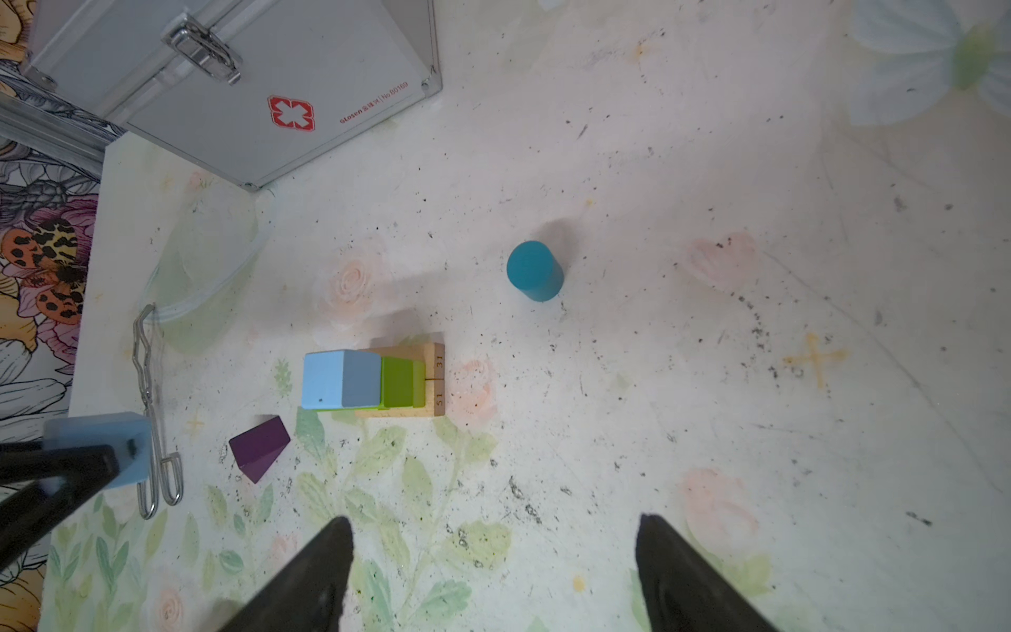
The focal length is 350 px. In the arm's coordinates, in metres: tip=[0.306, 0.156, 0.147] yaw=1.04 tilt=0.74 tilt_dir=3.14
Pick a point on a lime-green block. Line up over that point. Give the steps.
Lime-green block: at (398, 369)
Where the gripper would land: (585, 455)
Offset right in the picture ≈ -0.108 m
Offset up in the picture ≈ 0.050 m
Picture right, in the arm's axes = (cos(yaw), sin(yaw)) = (cos(1.04), sin(1.04)) = (0.506, 0.862)
Picture up, in the arm's axes = (-sin(yaw), cos(yaw)) = (-0.862, 0.506)
Move = offset right × picture right + offset up × picture up = -0.108 × (0.506, 0.862) + 0.050 × (-0.862, 0.506) = (-0.098, -0.068) m
Goal = tip + move = (0.306, 0.156) + (-0.098, -0.068) = (0.208, 0.088) m
Distance to move = √((-0.098)² + (-0.068)²) = 0.119 m
Lined up before moving (within 0.02 m)? 0.119 ≥ 0.02, so no
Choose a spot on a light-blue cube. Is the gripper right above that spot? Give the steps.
Light-blue cube: at (342, 376)
Where the gripper would land: (585, 455)
Offset right in the picture ≈ -0.108 m
Offset up in the picture ≈ 0.044 m
Picture right, in the arm's axes = (cos(yaw), sin(yaw)) = (cos(1.04), sin(1.04)) = (0.506, 0.862)
Picture up, in the arm's axes = (-sin(yaw), cos(yaw)) = (-0.862, 0.506)
Move = offset right × picture right + offset up × picture up = -0.108 × (0.506, 0.862) + 0.044 × (-0.862, 0.506) = (-0.093, -0.071) m
Goal = tip + move = (0.306, 0.156) + (-0.093, -0.071) = (0.213, 0.085) m
Distance to move = √((-0.093)² + (-0.071)²) = 0.117 m
Lined up (within 0.02 m)? 0.117 ≥ 0.02, so no
